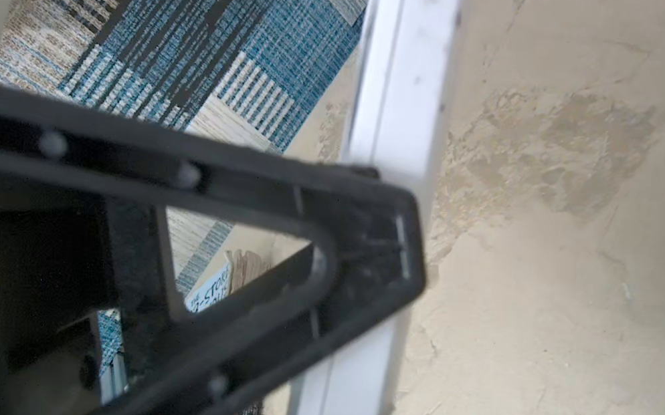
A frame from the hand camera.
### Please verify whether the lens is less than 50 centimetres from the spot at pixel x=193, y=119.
no

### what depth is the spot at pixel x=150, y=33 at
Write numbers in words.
fifty-eight centimetres

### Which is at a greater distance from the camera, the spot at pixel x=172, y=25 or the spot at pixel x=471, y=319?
the spot at pixel x=172, y=25

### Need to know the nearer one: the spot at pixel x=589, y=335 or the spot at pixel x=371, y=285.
the spot at pixel x=371, y=285

